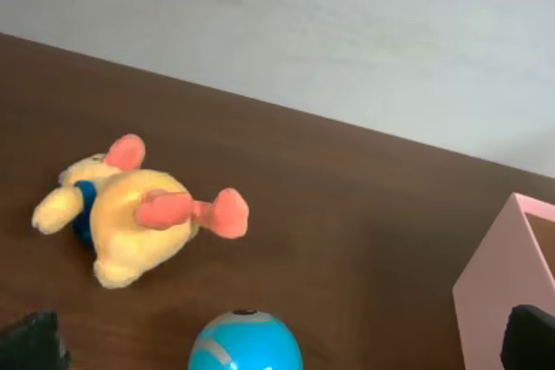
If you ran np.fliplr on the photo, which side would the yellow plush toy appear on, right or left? Right
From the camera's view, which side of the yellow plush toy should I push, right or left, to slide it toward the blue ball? Left
